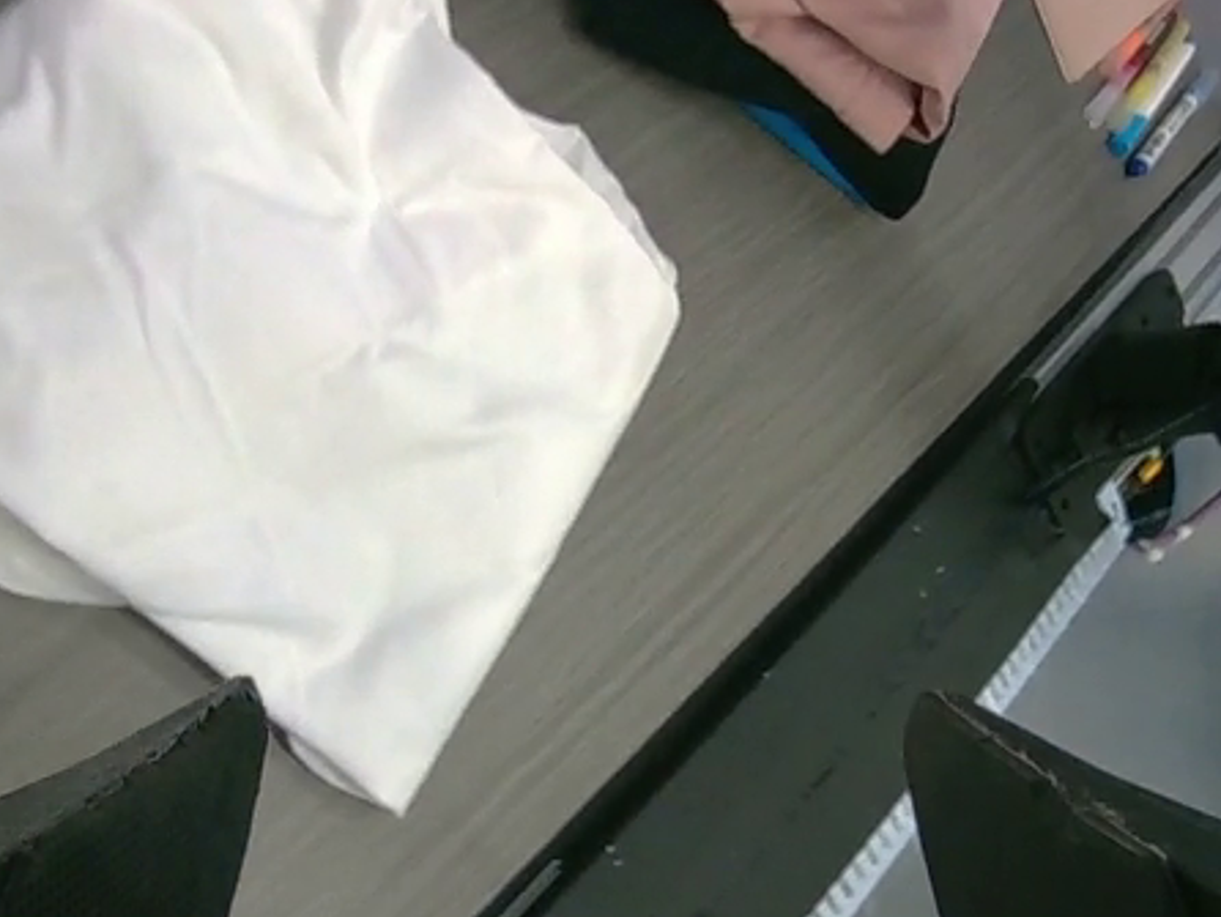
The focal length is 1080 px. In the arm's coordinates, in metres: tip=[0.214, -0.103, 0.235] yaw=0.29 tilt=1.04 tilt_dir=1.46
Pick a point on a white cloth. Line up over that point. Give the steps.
White cloth: pixel (209, 316)
Where the gripper would land: (207, 654)
Error right in the image ≈ -0.007 m
Error up in the image ≈ 0.096 m
Image right, in the arm's axes = (cos(yaw), sin(yaw)) = (cos(0.29), sin(0.29)) = (0.958, 0.286)
Image up, in the arm's axes = (-sin(yaw), cos(yaw)) = (-0.286, 0.958)
Move = error right × image right + error up × image up = -0.007 × (0.958, 0.286) + 0.096 × (-0.286, 0.958) = (-0.034, 0.090) m
Target = tip + move = (0.214, -0.103) + (-0.034, 0.090) = (0.180, -0.013) m
Distance to move = √((-0.034)² + 0.090²) = 0.096 m
Lined up already (within 0.02 m)? 0.096 ≥ 0.02, so no
